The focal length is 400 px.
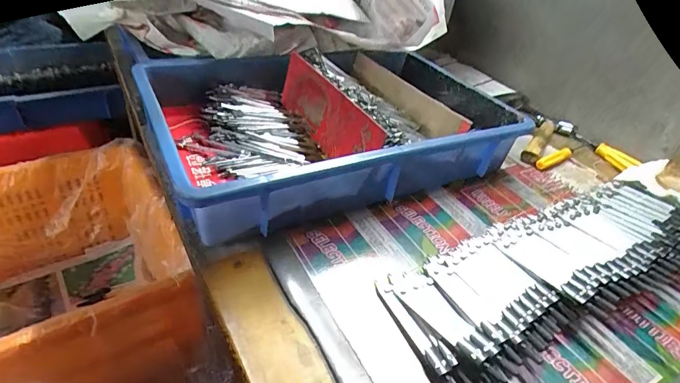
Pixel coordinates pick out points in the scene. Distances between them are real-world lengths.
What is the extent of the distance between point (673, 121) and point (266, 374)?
610 millimetres

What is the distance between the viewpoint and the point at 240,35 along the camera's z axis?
508 millimetres

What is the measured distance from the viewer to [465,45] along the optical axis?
75.7 centimetres

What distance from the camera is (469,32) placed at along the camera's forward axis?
744 mm

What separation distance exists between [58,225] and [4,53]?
484 millimetres

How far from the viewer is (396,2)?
611 millimetres

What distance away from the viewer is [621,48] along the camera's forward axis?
22.89 inches

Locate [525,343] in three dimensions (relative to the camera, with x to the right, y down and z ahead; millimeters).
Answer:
(144, 118, 311)

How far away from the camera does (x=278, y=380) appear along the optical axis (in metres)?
0.284

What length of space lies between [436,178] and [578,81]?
0.347 metres

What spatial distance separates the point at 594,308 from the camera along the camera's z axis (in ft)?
1.126

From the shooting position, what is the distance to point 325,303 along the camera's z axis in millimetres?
343

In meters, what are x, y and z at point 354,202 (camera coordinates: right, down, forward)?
(0.015, 0.012, 0.428)

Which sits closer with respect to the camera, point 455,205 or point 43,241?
point 455,205

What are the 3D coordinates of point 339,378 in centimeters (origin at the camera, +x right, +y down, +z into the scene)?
(0.0, 13.5, 28.8)

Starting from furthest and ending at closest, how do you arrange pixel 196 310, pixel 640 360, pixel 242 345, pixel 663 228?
1. pixel 196 310
2. pixel 663 228
3. pixel 640 360
4. pixel 242 345

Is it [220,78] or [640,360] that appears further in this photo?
[220,78]

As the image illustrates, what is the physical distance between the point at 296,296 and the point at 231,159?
0.670 feet

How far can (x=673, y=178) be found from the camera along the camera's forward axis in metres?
0.518

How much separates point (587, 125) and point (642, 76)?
98mm

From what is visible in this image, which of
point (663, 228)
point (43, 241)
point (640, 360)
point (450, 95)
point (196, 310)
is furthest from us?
point (43, 241)

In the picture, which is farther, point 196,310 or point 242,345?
point 196,310

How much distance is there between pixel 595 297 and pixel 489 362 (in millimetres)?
125
